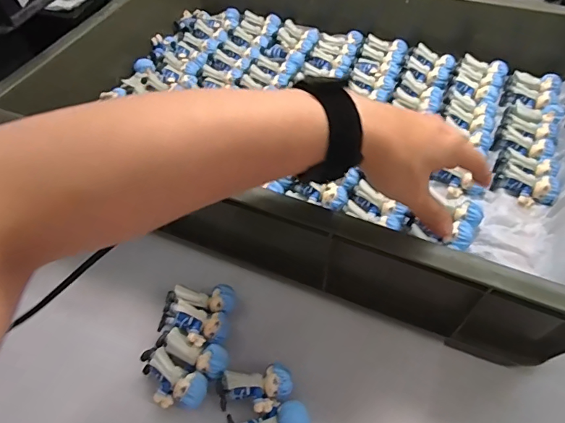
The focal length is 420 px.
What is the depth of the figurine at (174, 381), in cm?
35.9
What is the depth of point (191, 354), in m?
0.359
